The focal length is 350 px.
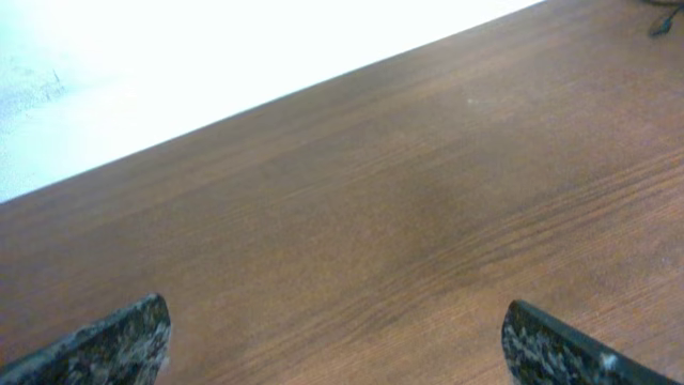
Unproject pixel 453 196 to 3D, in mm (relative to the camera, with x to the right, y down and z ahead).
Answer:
(118, 3, 369)

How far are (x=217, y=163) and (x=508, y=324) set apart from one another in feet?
1.525

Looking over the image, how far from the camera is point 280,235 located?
378 millimetres

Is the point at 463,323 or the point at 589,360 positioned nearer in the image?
the point at 589,360

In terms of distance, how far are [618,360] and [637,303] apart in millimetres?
270

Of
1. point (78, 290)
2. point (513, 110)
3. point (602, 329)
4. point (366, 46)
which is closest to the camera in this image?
point (602, 329)

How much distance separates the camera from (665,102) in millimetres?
404

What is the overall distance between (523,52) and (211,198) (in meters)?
0.513

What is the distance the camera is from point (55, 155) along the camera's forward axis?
0.517 m

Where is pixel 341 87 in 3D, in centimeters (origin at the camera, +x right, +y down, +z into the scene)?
(-0.3, -17.4, 57.2)

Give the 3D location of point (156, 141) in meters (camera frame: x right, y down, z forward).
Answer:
(-0.302, -0.083, 0.559)

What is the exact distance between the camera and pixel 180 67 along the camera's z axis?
1.652ft

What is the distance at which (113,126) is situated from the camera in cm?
52.0

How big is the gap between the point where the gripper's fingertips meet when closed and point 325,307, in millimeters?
226

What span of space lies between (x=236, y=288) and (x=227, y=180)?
0.171m

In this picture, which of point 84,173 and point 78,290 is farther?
point 84,173

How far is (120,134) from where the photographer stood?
53.1cm

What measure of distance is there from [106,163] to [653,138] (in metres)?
0.736

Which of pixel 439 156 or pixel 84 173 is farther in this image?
pixel 84 173

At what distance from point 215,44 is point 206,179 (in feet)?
0.651

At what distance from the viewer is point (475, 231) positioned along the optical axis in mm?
334

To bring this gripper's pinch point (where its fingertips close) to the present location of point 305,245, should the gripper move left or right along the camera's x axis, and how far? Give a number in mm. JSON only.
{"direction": "left", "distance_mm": 38}

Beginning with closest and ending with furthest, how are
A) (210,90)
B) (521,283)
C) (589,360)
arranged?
(589,360) < (521,283) < (210,90)

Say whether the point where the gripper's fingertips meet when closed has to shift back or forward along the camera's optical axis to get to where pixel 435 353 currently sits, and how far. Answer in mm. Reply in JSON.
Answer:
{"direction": "forward", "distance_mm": 171}

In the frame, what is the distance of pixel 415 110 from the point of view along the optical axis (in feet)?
1.600

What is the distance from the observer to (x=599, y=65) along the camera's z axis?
0.477 m

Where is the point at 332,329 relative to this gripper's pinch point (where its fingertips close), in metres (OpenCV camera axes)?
(-0.008, 0.083, 0.200)
